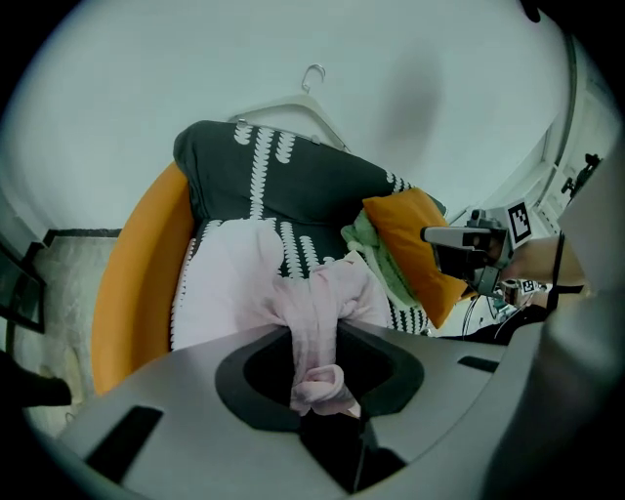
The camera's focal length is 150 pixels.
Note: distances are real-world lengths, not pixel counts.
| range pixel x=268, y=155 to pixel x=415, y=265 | 23.0 inches |
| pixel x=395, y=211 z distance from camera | 19.0 inches |
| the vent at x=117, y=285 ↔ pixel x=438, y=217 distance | No vent in view |
